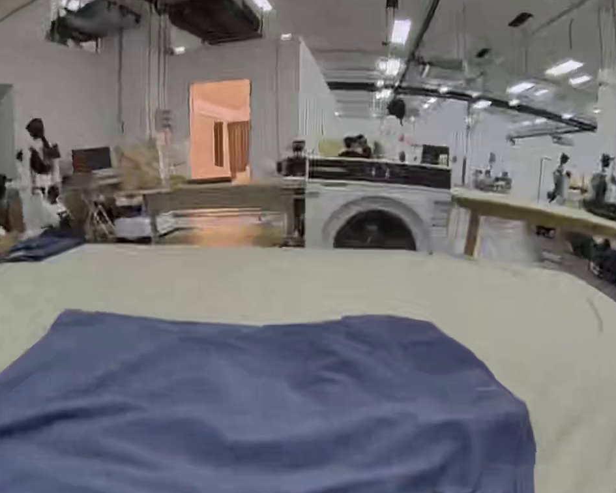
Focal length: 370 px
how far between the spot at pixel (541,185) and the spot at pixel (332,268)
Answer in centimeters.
~715.2 cm
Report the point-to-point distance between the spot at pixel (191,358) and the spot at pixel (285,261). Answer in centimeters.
~53.3 cm
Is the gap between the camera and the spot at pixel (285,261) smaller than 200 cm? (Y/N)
Y
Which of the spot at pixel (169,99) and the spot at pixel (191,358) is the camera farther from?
The spot at pixel (169,99)
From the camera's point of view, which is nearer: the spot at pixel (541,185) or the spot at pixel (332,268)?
The spot at pixel (332,268)
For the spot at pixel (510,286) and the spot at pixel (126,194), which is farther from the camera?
The spot at pixel (126,194)
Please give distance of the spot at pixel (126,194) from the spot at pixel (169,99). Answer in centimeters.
~537.1 cm
